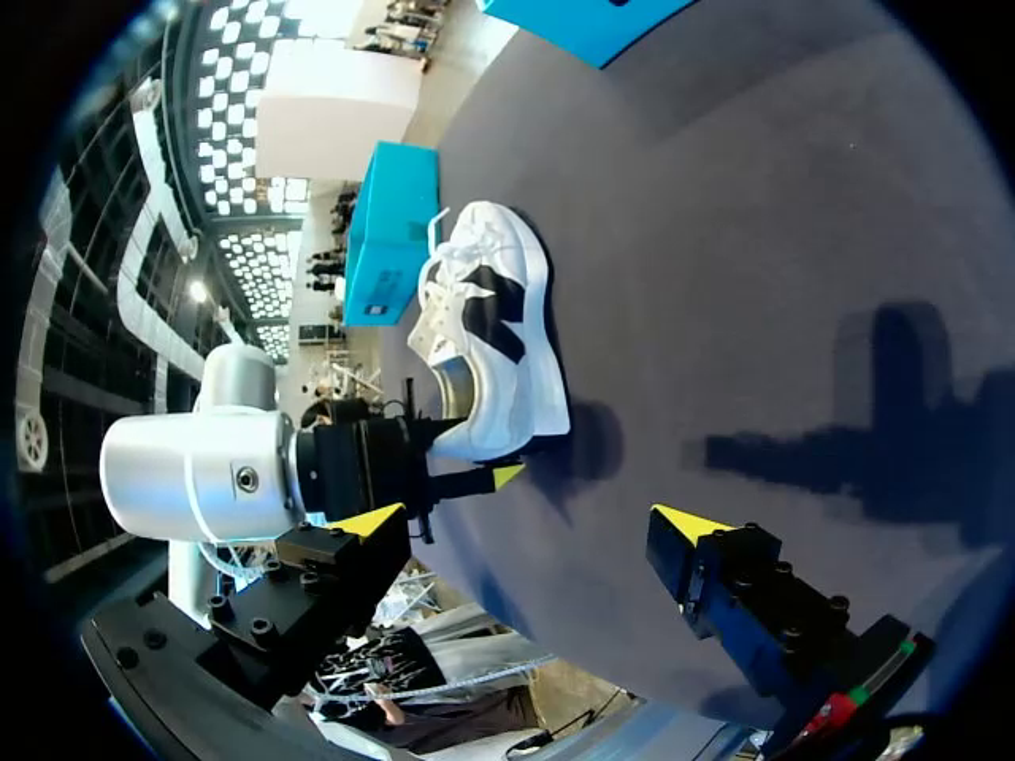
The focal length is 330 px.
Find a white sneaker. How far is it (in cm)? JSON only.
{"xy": [481, 340], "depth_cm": 27.5}
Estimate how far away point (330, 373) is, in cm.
584.8
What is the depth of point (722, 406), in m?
0.19
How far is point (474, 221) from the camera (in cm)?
31.2
